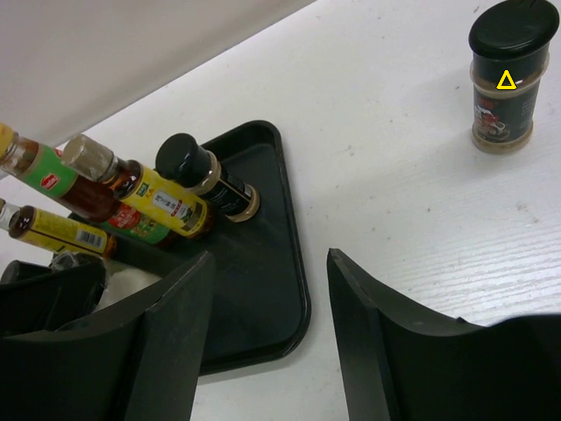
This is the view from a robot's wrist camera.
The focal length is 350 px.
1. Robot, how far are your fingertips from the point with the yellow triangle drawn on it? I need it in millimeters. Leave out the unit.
172
